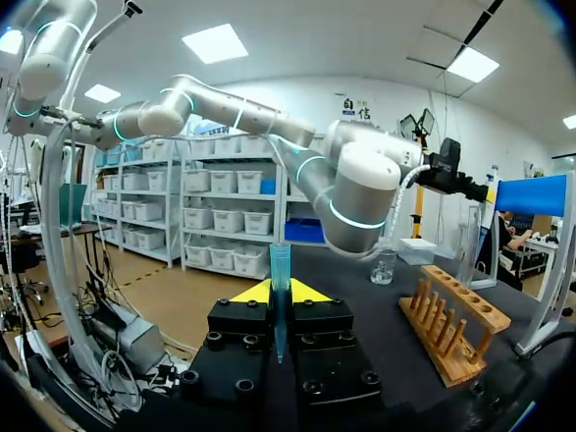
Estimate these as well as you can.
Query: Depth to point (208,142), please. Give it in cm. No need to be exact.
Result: 213 cm
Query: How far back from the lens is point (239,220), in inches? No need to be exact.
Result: 87 in
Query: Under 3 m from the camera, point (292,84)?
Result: yes
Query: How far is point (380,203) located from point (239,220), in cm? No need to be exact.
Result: 203 cm
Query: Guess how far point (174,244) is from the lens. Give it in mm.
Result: 2418 mm
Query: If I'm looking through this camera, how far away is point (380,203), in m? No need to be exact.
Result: 0.29 m
